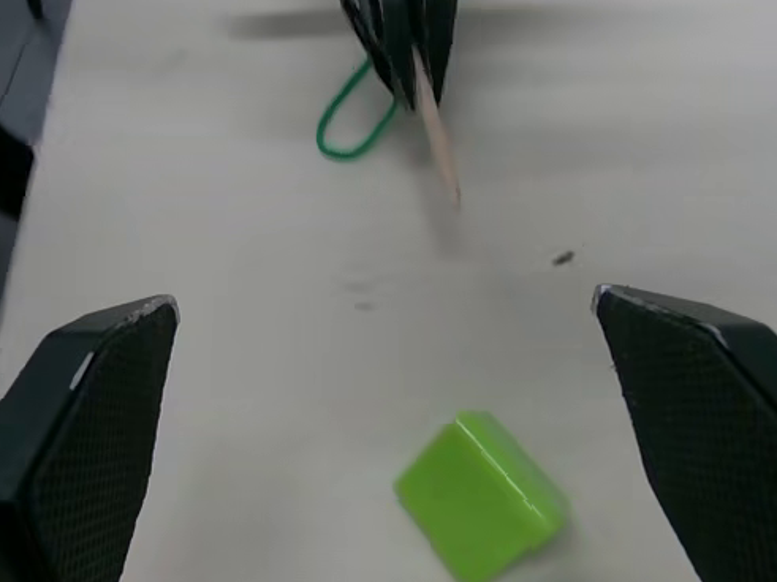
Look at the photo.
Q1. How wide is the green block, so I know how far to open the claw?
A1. Looks like 2.9 centimeters.

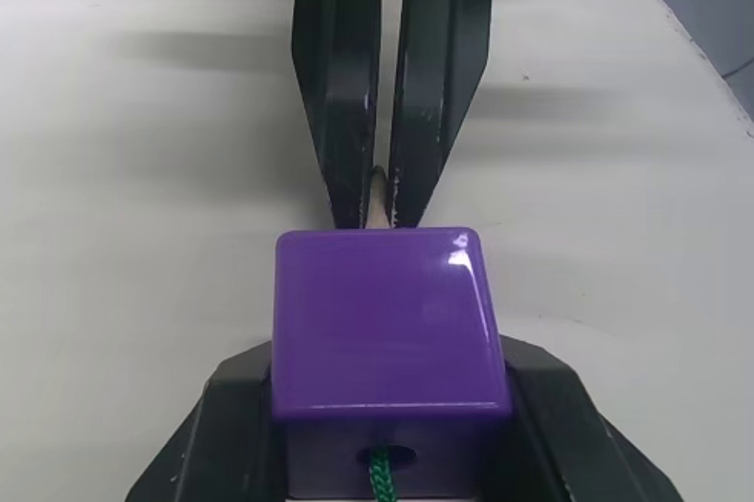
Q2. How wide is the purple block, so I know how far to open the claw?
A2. Looks like 2.9 centimeters.

